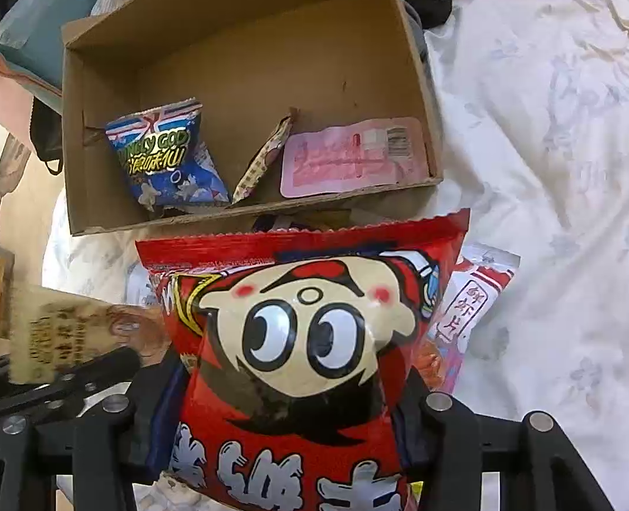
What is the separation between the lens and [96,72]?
26.6cm

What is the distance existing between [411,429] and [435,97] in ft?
0.859

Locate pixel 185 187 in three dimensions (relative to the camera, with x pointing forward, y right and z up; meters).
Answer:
(0.275, -0.104, 0.055)

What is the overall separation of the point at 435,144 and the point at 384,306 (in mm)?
126

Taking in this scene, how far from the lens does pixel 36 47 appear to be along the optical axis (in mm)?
412

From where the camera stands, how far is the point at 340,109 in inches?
10.58

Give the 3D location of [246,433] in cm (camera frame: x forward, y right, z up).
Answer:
(7.3, -1.4, -4.0)

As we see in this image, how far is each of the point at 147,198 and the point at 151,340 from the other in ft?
0.453

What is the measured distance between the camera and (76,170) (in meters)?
0.254

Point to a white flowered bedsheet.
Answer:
[614,175]

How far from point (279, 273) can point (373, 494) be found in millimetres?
56

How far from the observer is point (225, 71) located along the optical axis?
11.52 inches

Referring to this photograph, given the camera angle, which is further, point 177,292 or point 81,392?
point 81,392

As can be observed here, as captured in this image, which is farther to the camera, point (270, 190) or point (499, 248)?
point (270, 190)

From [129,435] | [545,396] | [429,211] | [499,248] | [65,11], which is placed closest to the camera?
[129,435]

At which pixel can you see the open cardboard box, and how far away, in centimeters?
[232,27], 28.1 centimeters

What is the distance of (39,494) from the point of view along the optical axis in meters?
0.047

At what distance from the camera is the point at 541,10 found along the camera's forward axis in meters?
0.237

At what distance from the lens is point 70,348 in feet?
0.526

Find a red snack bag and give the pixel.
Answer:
(308, 351)
